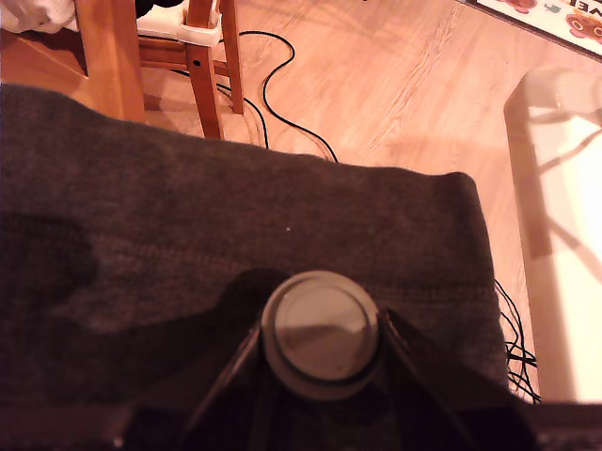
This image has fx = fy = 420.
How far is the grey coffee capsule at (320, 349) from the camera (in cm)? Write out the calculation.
Physical span: about 3.5 cm
Endpoints: (320, 271), (320, 400)
Apparent span = 400 - 271 = 129 px
Distance = focal length * physical span / apparent span = 420 * 3.5 / 129 = 11.4 cm
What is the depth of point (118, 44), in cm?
31.6
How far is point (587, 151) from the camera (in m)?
0.21
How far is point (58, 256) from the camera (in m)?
0.15
